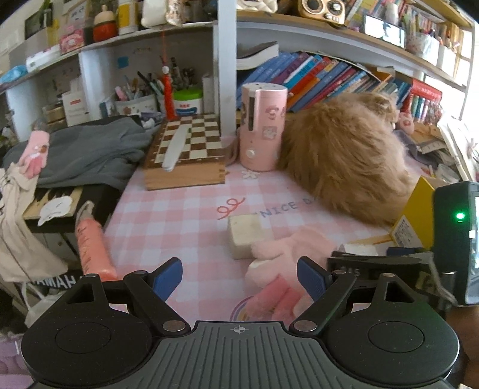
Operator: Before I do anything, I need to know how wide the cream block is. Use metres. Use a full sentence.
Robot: The physical width of the cream block comes out to 0.046 metres.
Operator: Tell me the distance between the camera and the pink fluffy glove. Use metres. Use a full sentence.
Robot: The camera is separated from the pink fluffy glove by 0.258 metres.
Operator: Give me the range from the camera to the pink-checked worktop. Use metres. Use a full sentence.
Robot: Judging by eye, the pink-checked worktop is 0.333 metres from the camera.
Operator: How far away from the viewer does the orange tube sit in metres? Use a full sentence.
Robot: From where the picture was taken, the orange tube is about 0.235 metres away.
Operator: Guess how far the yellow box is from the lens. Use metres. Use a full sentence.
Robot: The yellow box has a depth from the camera of 0.253 metres.
